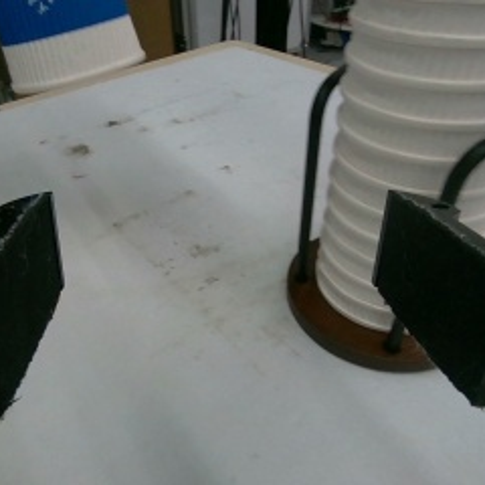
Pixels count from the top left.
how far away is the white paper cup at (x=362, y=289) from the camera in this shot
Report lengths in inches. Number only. 8.7
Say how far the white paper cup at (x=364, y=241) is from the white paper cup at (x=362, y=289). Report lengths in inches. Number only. 1.1
